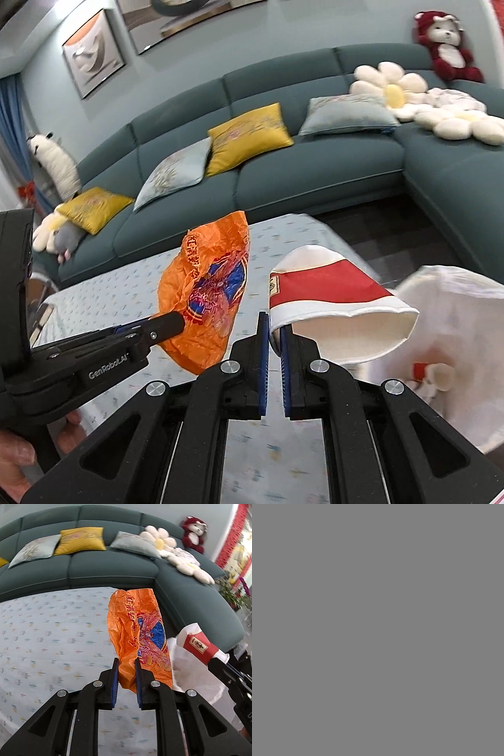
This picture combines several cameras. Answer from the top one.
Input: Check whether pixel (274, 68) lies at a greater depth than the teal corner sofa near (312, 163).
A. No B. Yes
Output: B
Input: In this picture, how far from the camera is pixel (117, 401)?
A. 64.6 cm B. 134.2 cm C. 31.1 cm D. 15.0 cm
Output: C
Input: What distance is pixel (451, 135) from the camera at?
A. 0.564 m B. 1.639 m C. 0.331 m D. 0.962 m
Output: A
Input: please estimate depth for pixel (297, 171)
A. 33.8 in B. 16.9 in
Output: A
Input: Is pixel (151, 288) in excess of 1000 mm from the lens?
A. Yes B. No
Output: B
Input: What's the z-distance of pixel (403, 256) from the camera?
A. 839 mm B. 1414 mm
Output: A
